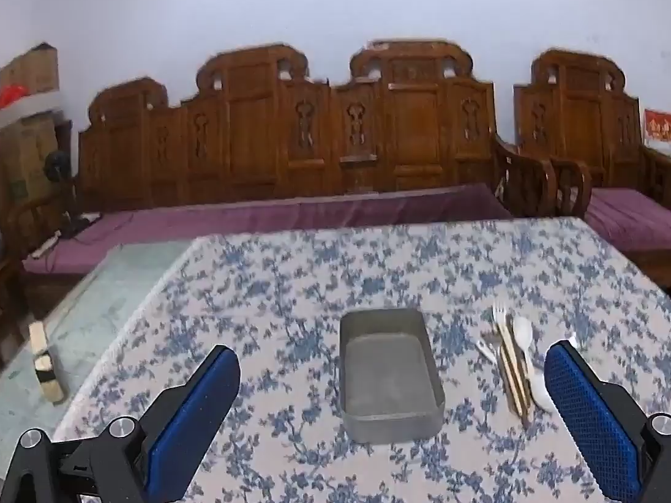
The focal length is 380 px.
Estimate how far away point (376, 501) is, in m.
0.33
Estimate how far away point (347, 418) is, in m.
0.39
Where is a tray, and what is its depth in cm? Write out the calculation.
Position in the image: (390, 389)
Edges: (339, 379), (437, 372)
Apparent size = √((437 - 339)² + (379 - 372)²) = 98 px
True size ≈ 13.7 cm
Depth = focal length × true size / apparent size = 380 × 13.7 / 98 = 53.1 cm
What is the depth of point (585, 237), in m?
0.89
